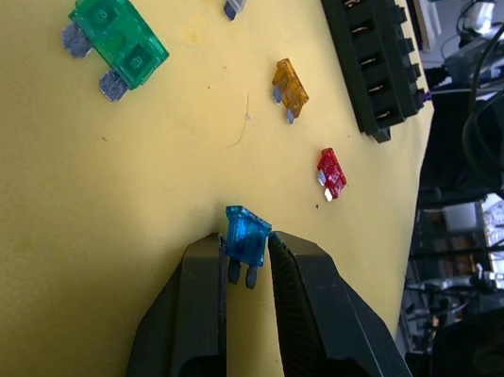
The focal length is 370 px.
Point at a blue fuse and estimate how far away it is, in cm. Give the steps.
Position in the image: (246, 238)
Edges: (248, 210), (248, 287)
Size in the image = 287 - 210 = 77 px
True size ≈ 2.1 cm
Depth = focal length * true size / size in the image = 370 * 2.1 / 77 = 10.1 cm
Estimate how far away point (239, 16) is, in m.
0.132
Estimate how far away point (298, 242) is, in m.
0.095
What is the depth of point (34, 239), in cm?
6.5
